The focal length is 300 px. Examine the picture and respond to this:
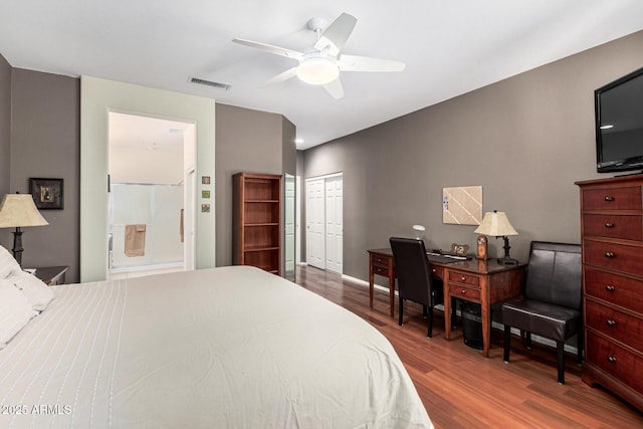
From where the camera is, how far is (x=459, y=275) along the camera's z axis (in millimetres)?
2891

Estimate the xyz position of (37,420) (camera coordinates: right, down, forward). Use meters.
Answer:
(-0.75, 0.54, 0.80)

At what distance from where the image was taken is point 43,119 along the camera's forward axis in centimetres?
309

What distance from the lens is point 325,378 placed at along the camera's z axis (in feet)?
3.56

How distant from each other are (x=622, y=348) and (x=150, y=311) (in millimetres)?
2806

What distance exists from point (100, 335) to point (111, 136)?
5.29 meters

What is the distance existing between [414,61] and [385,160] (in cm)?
205

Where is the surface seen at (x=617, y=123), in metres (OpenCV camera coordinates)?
(2.03, -0.63, 2.09)

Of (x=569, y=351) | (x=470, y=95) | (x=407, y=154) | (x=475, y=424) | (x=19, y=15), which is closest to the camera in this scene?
(x=475, y=424)

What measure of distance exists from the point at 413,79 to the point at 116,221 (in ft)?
20.1

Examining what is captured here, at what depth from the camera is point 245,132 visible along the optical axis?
166 inches

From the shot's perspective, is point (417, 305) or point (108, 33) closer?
point (108, 33)

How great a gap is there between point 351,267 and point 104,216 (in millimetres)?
3755

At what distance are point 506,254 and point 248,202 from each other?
120 inches

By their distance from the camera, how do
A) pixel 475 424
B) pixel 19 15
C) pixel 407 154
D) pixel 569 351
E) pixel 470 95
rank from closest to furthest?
pixel 475 424 → pixel 19 15 → pixel 569 351 → pixel 470 95 → pixel 407 154

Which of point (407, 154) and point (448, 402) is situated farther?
point (407, 154)

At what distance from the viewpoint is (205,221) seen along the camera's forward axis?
3.87 metres

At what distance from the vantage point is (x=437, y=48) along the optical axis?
2.59 metres

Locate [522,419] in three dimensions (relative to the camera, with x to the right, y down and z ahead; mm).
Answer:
(1226, 1247, 1854)

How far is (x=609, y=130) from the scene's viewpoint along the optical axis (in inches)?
84.9

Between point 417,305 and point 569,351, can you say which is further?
point 417,305

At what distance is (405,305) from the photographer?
4.14 metres

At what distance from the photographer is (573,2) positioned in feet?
6.56
